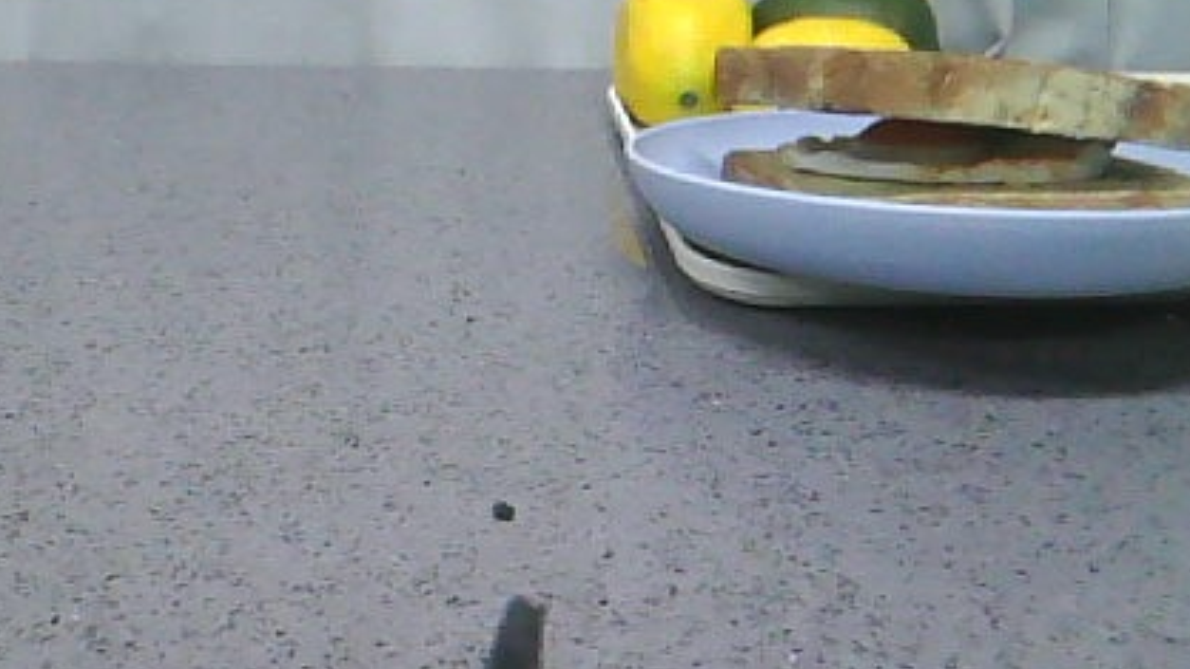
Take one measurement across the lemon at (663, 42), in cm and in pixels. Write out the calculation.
Real span ≈ 5.9 cm
Endpoints: (616, 42), (744, 42)
Span in pixels = 744 − 616 = 128 px
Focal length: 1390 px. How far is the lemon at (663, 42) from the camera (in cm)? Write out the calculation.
Distance from the camera = focal length × real span ÷ span in pixels = 1390 × 5.9 ÷ 128 = 64.1 cm
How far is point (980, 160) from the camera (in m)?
0.432
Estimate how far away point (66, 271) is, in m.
0.491
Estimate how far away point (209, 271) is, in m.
0.492
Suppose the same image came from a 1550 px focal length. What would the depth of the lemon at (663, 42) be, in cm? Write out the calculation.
Distance from the camera = focal length × real span ÷ span in pixels = 1550 × 5.9 ÷ 128 = 71.4 cm
